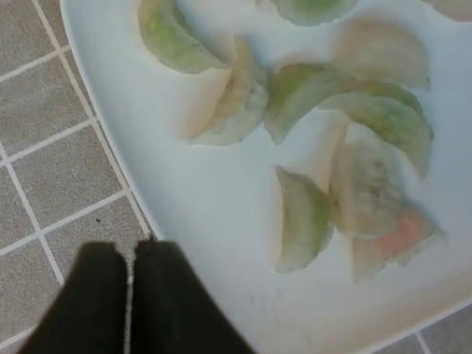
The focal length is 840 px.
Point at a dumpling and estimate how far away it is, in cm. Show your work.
Position in the image: (172, 42)
Opposite edges: (149, 50), (188, 24)
Apparent size = √((188 − 149)² + (50 − 24)²) = 47 px
True size ≈ 2.3 cm
Depth = focal length × true size / apparent size = 840 × 2.3 / 47 = 41.1 cm
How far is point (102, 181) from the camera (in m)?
0.413
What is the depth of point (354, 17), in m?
0.421
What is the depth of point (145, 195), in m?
0.392
